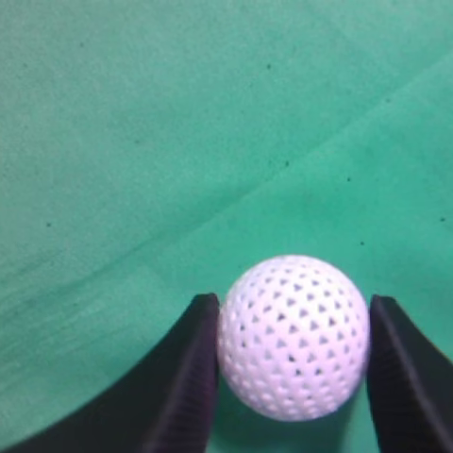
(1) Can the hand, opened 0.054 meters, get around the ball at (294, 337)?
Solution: yes
